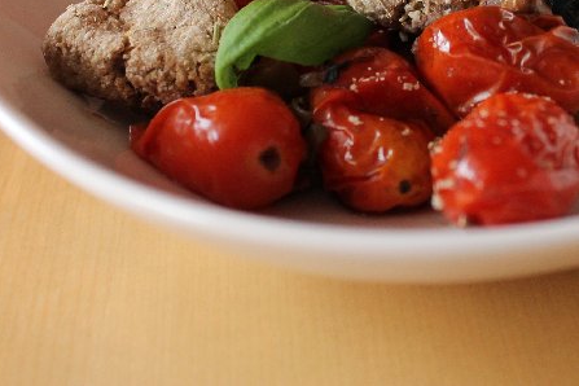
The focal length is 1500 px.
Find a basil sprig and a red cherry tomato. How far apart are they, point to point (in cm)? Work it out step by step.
Basil sprig: at (286, 34), depth ~ 31.2 cm
Red cherry tomato: at (227, 145), depth ~ 29.6 cm
Offset across the image ~ 2.5 cm
Depth offset = 31.2 - 29.6 = 1.6 cm
Straight-line distance = sqrt(offset across the image**2 + depth offset**2) = sqrt(2.5**2 + 1.6**2) = 3.0 cm
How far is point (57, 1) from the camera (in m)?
0.369
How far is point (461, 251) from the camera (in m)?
0.256
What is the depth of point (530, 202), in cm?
27.3
